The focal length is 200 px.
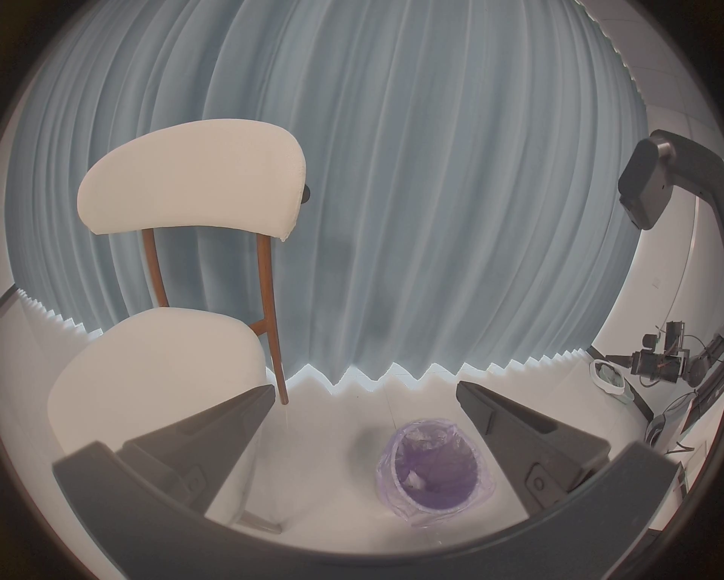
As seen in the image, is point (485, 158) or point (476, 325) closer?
point (485, 158)

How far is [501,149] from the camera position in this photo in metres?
0.406

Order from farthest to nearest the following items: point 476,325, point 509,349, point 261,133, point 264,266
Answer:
point 509,349 → point 476,325 → point 264,266 → point 261,133

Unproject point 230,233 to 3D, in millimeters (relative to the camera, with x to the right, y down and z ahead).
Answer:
(-353, -151, 446)

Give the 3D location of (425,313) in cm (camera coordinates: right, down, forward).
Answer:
(23.5, 8.6, 70.7)

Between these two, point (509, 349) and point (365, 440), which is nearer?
point (365, 440)

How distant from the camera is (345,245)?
0.496m

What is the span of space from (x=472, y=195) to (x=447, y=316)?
406 millimetres

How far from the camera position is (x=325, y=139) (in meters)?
0.411

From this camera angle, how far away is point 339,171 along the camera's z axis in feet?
1.455

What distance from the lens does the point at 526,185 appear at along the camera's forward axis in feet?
1.601

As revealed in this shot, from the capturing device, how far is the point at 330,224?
0.507 meters

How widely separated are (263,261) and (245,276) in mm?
251

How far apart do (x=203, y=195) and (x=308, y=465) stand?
2.351ft

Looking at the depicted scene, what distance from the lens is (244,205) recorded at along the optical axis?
24.7cm

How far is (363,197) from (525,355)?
1283mm

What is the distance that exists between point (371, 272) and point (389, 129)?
1.334ft

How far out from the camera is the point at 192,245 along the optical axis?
0.392m

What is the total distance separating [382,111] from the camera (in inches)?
13.15

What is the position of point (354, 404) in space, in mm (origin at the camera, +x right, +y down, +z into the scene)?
(-31, 436, 674)

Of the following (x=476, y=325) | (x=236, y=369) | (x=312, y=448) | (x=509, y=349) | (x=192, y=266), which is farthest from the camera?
(x=509, y=349)

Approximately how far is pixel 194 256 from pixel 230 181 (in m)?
0.324

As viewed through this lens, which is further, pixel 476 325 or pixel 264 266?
pixel 476 325
